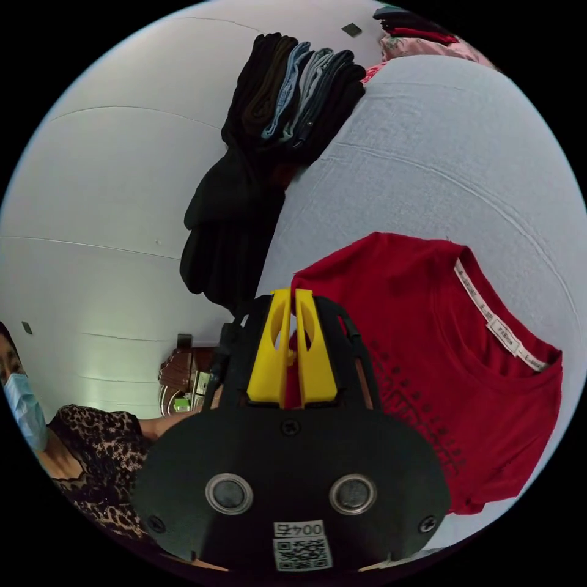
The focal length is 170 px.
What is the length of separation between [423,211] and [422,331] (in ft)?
0.599

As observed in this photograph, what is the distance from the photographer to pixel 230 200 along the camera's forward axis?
383 millimetres

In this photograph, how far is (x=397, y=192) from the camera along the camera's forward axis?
0.234 m

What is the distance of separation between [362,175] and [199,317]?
1.104m

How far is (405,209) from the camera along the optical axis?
0.739ft

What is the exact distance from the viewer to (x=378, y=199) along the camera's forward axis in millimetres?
263

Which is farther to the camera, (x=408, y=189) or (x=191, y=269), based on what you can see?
(x=191, y=269)

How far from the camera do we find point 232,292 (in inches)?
19.41

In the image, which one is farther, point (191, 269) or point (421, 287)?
point (191, 269)

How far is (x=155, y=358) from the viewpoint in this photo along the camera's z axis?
0.933 metres

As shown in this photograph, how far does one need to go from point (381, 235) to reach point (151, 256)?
3.030 ft

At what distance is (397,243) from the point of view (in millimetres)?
219

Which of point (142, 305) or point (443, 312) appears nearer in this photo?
point (443, 312)

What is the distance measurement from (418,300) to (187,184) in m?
0.868

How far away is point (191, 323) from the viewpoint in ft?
3.257

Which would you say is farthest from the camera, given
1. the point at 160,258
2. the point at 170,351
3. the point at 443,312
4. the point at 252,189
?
the point at 170,351

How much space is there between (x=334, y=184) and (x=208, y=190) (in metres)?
0.341

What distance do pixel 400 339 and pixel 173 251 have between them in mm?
935

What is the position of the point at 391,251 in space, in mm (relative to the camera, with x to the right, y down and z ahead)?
(141, -72, 224)

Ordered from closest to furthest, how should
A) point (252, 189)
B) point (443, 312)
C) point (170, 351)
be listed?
point (443, 312)
point (252, 189)
point (170, 351)

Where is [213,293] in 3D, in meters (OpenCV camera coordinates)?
(-0.240, -0.020, 0.470)

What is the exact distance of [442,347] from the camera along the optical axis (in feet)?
0.554

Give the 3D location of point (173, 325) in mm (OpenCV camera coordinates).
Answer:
(-767, 159, 914)
